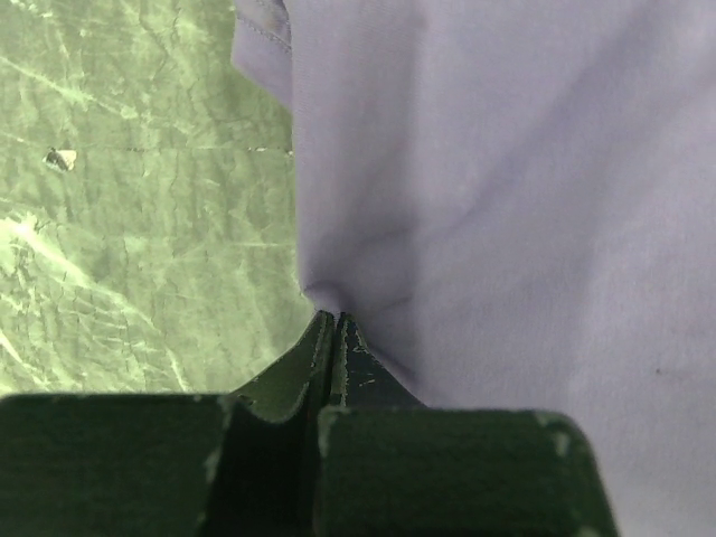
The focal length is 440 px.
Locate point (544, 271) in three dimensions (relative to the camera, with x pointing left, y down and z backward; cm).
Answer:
(-6.4, 0.0, -14.9)

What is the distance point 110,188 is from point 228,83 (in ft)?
0.227

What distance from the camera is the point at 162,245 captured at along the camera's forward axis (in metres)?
0.184

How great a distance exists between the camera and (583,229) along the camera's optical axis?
146 millimetres

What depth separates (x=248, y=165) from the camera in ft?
0.562

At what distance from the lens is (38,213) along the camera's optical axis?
0.637 feet

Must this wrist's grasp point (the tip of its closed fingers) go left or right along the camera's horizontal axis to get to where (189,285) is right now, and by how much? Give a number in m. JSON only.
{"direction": "left", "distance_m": 0.064}

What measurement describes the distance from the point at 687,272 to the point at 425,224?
3.43 inches

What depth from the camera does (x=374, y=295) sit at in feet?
0.518

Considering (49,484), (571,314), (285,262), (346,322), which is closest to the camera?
(49,484)

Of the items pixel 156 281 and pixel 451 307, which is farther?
pixel 156 281

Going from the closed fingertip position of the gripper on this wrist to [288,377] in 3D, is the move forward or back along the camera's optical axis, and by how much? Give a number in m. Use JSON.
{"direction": "back", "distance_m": 0.060}

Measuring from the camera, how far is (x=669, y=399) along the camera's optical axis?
0.149 metres

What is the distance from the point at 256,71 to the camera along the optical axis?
16.2 cm

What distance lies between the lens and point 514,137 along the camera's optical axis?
0.140 metres

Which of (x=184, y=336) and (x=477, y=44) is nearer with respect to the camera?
(x=477, y=44)

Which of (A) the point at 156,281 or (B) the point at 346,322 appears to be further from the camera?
(A) the point at 156,281

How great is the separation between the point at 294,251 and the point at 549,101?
103 millimetres

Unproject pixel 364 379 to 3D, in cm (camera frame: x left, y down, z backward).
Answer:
(-0.2, 2.2, -8.8)

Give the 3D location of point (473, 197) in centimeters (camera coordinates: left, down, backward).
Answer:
(-3.9, -2.5, -14.5)

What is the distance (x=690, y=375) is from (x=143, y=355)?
213 mm

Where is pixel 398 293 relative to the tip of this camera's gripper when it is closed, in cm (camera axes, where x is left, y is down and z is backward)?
(-2.1, -1.0, -0.7)

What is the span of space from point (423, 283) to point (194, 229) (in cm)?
9.7

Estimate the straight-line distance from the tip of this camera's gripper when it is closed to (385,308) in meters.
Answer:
0.019

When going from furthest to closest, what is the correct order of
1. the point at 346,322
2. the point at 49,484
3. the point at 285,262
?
1. the point at 285,262
2. the point at 346,322
3. the point at 49,484

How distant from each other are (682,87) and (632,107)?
0.045 ft

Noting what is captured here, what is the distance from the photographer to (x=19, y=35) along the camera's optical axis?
183 mm
